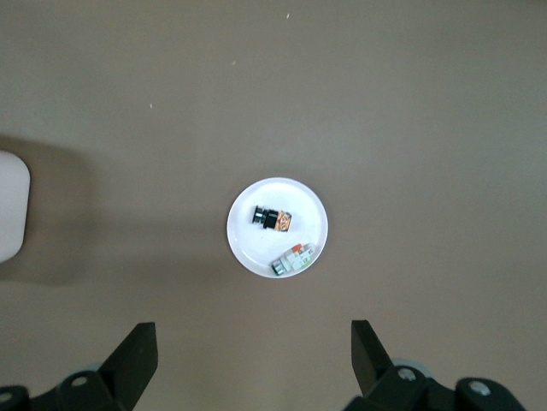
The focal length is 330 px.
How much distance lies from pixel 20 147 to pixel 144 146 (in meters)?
0.22

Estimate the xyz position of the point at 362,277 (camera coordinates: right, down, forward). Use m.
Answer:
(0.168, 0.136, 0.636)

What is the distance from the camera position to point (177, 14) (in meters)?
0.58

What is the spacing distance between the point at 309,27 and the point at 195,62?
216 mm

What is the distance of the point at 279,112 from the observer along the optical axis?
1.985 ft

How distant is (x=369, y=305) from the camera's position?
0.64 meters

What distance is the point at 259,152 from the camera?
610 mm

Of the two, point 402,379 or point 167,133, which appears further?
point 167,133

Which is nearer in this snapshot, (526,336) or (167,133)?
(167,133)

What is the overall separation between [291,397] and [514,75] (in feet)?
2.47

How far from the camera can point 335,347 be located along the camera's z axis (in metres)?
0.65

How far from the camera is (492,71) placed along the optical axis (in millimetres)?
614

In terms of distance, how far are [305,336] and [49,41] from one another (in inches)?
28.04

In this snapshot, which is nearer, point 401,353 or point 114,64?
point 114,64

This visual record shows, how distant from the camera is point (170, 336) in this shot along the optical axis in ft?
2.07

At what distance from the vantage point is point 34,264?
23.93 inches

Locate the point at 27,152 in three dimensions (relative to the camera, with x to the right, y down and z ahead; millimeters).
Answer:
(-447, -97, 591)

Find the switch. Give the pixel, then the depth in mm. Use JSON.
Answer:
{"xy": [271, 218], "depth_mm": 603}
